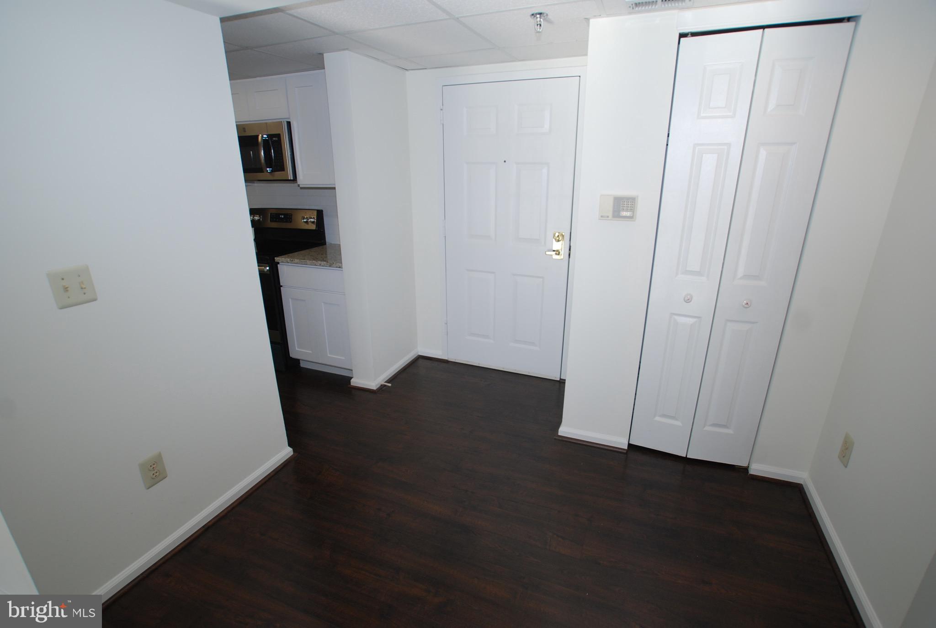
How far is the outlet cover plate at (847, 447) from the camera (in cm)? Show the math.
Edge pixels: (851, 435), (841, 464)
Actual span ≈ 13.2 cm
Span in pixels = √((851 − 841)² + (464 − 435)²) = 31 px
Focal length ≈ 420 px
Depth = focal length × actual span ÷ span in pixels = 420 × 13.2 ÷ 31 = 178.8 cm
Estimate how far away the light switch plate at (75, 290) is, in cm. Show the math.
Edge pixels: (51, 292), (93, 281)
Actual span ≈ 13.8 cm
Span in pixels = √((93 − 51)² + (292 − 281)²) = 43 px
Depth = focal length × actual span ÷ span in pixels = 420 × 13.8 ÷ 43 = 134.8 cm
